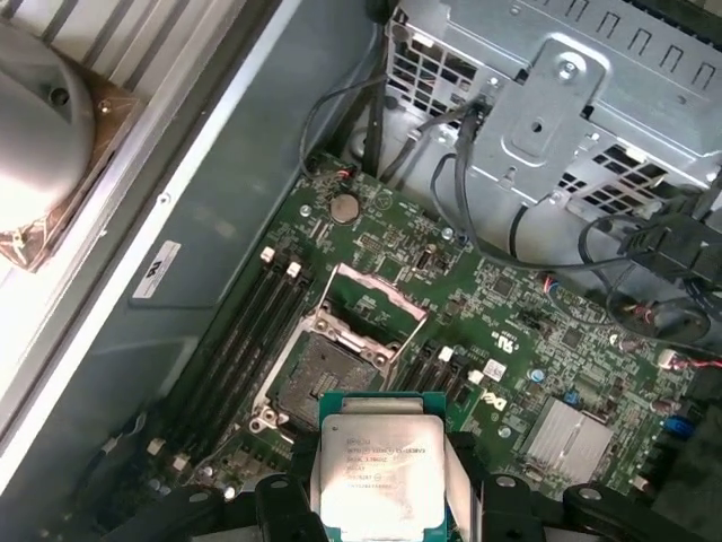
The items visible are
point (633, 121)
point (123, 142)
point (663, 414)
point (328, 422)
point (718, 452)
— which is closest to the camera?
point (328, 422)

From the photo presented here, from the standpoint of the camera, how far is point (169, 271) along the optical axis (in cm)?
21.8

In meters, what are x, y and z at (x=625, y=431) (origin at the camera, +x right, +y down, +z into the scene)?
(0.182, 0.106, 0.301)

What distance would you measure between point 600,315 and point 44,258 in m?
0.41

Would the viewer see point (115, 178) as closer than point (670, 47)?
No

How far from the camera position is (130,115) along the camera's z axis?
13.43 inches

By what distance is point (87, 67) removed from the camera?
0.35m

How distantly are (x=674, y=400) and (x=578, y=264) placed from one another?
0.12m

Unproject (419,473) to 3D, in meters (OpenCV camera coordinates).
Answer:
(0.021, 0.068, 0.155)

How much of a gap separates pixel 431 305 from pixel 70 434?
0.727ft

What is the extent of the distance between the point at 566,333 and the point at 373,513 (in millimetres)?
210

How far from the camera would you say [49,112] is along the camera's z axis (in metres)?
0.30

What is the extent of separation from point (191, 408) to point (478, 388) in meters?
0.20

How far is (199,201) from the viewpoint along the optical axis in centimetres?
20.9

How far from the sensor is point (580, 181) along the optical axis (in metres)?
0.30

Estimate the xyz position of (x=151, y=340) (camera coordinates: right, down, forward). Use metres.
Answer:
(-0.112, 0.035, 0.242)

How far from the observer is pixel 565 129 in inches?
9.23

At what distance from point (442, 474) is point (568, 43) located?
226 millimetres

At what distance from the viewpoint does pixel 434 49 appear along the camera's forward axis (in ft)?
0.82

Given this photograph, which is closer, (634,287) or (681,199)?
(681,199)

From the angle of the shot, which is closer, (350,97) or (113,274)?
(113,274)

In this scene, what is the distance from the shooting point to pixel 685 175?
0.23m

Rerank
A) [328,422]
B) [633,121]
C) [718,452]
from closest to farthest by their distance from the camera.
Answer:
[328,422]
[633,121]
[718,452]
